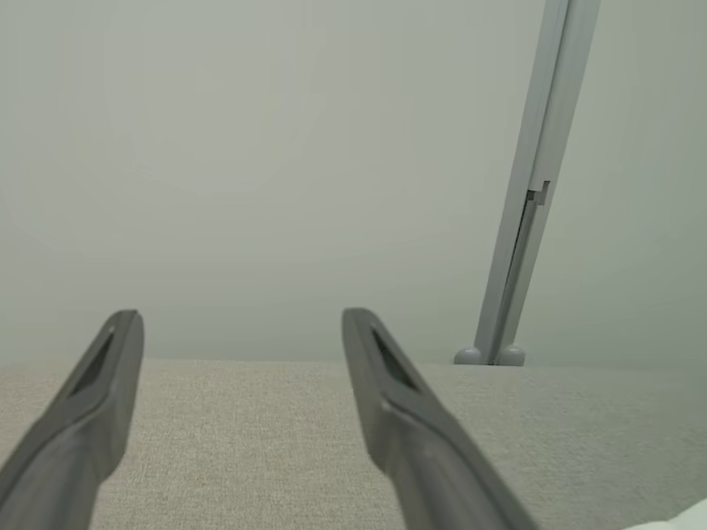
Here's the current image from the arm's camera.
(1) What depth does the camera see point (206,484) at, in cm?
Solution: Around 30.4 cm
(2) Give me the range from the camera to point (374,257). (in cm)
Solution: Around 75.9 cm
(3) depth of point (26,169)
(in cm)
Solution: Around 62.1 cm
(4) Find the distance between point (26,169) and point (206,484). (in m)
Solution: Around 0.549 m
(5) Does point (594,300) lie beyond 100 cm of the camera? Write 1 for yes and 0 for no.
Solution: 0
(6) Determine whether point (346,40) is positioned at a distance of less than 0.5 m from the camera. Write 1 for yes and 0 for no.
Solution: 0
